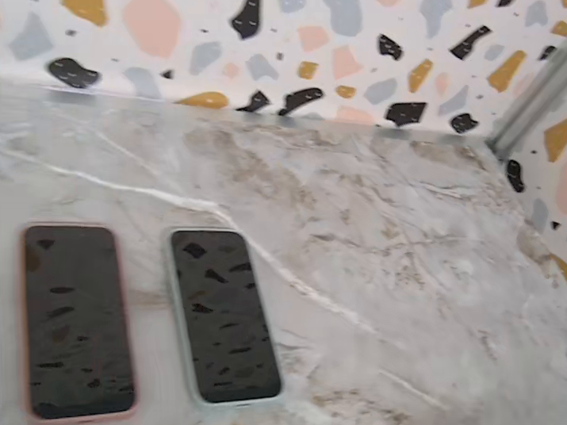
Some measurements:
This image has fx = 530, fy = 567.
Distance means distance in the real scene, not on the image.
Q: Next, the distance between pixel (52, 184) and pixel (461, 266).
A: Roughly 41 centimeters.
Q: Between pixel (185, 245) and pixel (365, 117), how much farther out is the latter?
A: Roughly 26 centimeters.
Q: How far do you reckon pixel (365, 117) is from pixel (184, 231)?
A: Roughly 33 centimeters.
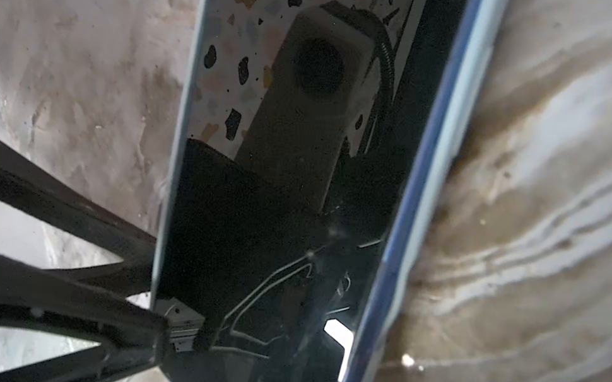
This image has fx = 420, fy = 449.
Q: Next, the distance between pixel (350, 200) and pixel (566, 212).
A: Roughly 4 centimeters.
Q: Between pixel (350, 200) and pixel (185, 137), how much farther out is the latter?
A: Roughly 2 centimeters.
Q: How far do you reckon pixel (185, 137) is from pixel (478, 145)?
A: Roughly 7 centimeters.
